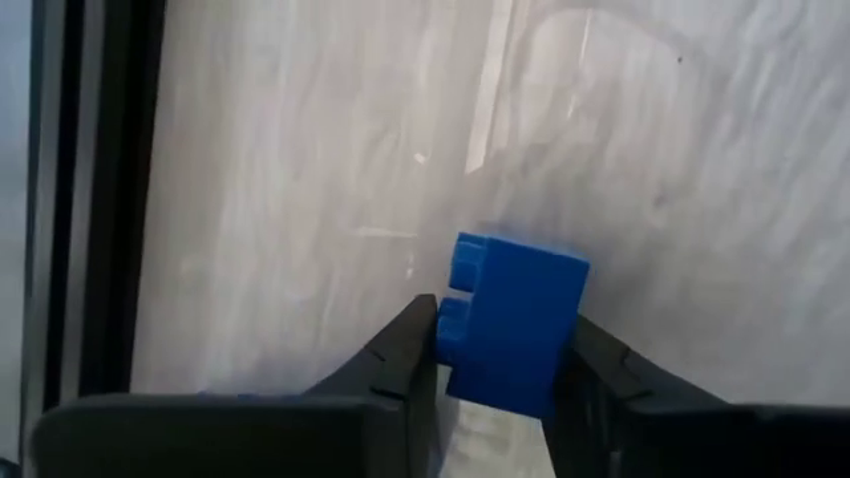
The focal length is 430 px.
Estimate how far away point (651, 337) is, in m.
0.103
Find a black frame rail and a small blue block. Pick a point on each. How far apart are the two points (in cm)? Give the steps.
Black frame rail: pixel (92, 199), depth: about 11.7 cm
Small blue block: pixel (517, 319), depth: about 7.9 cm
Offset in the image plane: about 11.2 cm
Depth offset = 11.7 - 7.9 = 3.8 cm
Total distance = sqrt(offset in the image plane^2 + depth offset^2) = sqrt(11.2^2 + 3.8^2) = 11.8 cm
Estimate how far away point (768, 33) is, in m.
0.091
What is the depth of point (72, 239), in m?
0.118
